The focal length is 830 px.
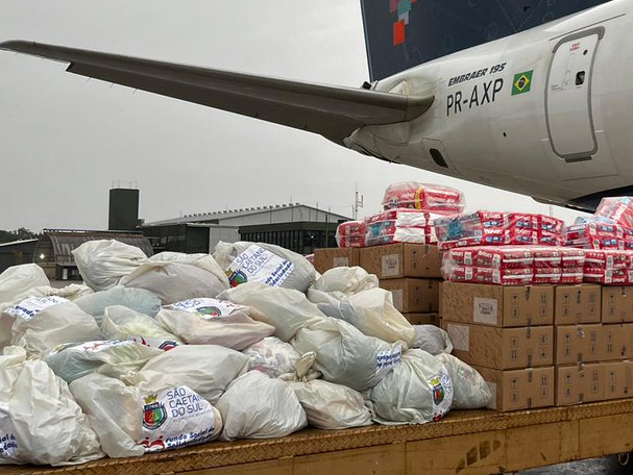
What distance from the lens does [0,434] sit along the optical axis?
8.74 ft

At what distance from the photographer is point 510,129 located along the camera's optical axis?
8.39 meters

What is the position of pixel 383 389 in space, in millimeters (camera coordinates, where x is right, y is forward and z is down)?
(272, 3357, 608)

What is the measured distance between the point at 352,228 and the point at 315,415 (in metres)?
2.33

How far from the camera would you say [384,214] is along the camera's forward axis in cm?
530

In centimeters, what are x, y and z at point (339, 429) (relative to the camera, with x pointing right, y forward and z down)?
(9, 315, 72)

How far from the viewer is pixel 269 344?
136 inches

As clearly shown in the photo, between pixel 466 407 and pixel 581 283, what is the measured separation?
803 millimetres

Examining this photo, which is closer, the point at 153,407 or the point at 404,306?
the point at 153,407

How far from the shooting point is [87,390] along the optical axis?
2.84m

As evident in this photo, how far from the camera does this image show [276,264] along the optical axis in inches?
169

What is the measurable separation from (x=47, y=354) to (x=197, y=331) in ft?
1.79

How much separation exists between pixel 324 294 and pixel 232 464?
4.33ft

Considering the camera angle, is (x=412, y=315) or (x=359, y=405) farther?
(x=412, y=315)

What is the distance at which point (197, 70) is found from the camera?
752 centimetres

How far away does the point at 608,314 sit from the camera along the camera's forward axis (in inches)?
152

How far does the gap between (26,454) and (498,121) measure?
22.2ft

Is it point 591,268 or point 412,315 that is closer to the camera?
point 591,268

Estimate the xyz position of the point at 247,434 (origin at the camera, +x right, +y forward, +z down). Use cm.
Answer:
(-23, 301, 69)

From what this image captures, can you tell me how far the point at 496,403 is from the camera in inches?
138

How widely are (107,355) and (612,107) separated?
5496 millimetres

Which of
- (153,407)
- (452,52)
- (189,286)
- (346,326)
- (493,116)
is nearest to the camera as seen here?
(153,407)

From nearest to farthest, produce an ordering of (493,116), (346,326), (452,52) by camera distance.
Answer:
(346,326) → (493,116) → (452,52)
